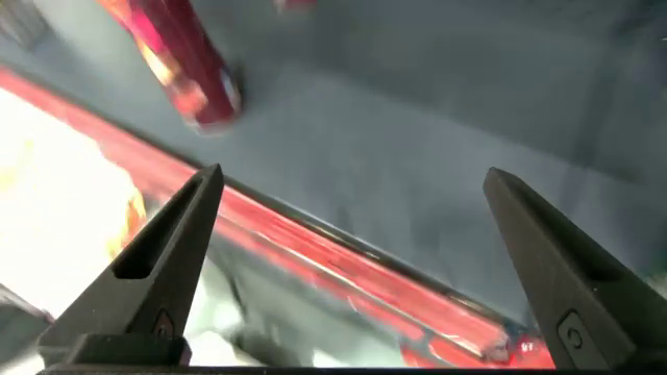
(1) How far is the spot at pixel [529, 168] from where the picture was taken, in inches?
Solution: 11.5
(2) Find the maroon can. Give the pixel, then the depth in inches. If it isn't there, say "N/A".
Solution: [193, 68], 10.4 inches
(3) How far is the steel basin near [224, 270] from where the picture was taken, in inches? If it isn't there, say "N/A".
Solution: N/A
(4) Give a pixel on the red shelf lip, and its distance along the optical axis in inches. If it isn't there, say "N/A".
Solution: [344, 259], 11.3 inches
